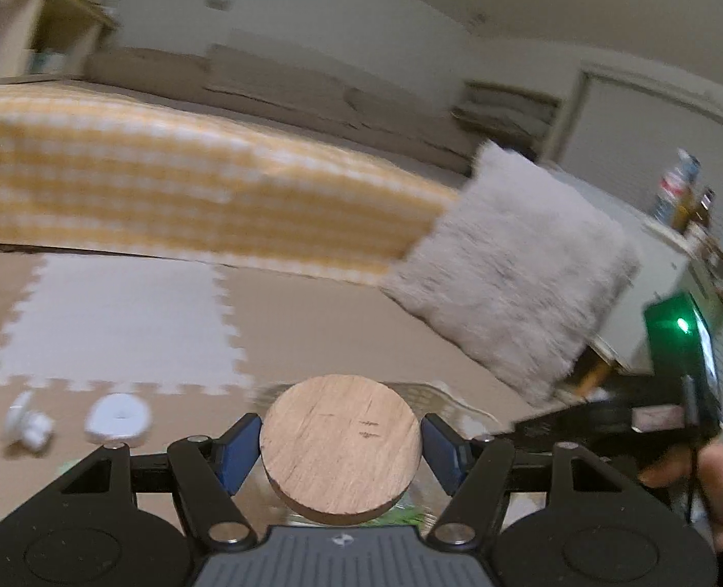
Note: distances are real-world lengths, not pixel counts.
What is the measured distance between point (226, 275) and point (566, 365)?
0.587 metres

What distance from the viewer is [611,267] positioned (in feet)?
1.824

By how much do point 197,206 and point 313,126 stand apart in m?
1.238

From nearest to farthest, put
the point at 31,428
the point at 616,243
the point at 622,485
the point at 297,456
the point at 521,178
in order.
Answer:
the point at 622,485 → the point at 297,456 → the point at 31,428 → the point at 616,243 → the point at 521,178

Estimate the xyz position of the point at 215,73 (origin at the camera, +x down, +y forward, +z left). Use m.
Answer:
(-0.970, 1.369, 0.609)

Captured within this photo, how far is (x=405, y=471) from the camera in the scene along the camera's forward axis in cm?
12.7

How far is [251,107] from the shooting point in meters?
1.444

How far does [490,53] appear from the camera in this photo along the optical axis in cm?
193.8

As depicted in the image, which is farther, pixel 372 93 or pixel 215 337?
pixel 372 93

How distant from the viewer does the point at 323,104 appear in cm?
166.3

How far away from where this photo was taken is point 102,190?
450 mm

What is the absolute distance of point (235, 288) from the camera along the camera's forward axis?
56.4 cm

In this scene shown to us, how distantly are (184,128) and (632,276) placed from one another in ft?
2.580

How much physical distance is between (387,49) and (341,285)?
6.053 feet

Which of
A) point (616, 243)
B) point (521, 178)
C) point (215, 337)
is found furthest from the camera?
point (521, 178)

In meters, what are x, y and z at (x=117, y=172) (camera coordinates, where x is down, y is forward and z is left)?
(-0.182, 0.445, 0.341)

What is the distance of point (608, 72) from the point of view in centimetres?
129.9

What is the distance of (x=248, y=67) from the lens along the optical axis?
149.8cm

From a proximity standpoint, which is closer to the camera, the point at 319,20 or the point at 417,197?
the point at 417,197

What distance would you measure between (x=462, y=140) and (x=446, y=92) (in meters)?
0.363

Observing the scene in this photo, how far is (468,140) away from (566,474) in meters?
2.407

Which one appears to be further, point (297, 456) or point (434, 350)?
point (434, 350)

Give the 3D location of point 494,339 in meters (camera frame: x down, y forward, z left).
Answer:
(0.072, 0.599, -0.218)
